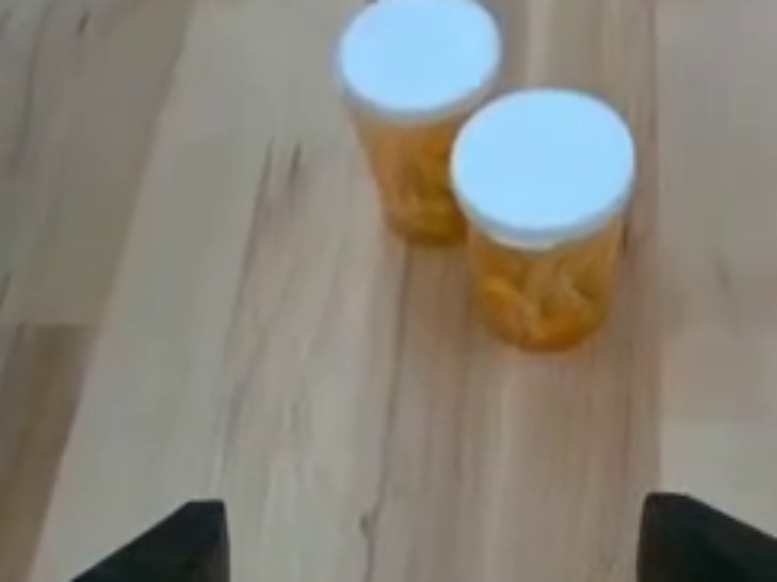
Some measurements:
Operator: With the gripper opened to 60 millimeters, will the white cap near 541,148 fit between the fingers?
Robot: Yep.
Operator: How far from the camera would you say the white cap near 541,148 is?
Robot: About 260 millimeters from the camera.
